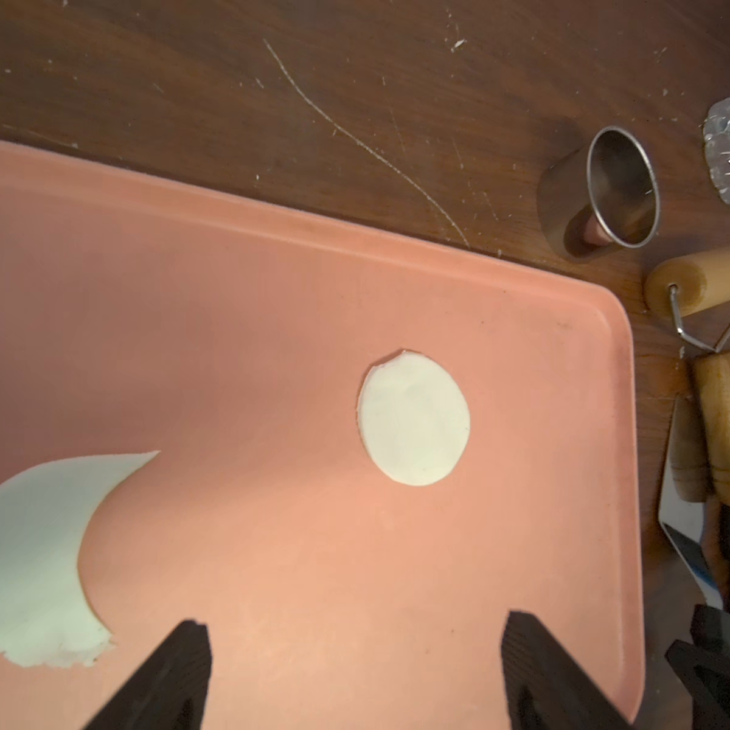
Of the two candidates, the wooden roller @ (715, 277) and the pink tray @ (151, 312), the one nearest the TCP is the pink tray.
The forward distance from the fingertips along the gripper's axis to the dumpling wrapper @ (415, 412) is 126 millimeters.
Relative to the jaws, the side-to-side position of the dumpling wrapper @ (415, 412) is 42 millimeters to the right.
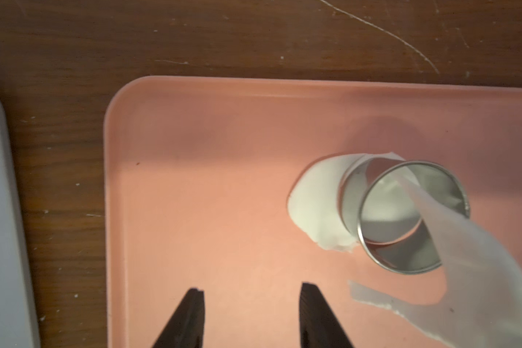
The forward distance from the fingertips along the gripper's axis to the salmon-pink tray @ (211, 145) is 106 millimeters.
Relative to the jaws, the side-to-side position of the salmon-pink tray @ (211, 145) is 21 millimeters to the left.
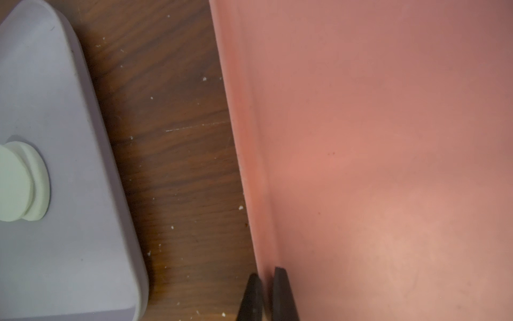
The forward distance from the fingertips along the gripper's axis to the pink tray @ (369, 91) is 25 millimeters.
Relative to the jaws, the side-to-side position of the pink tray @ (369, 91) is 52 millimeters to the right.
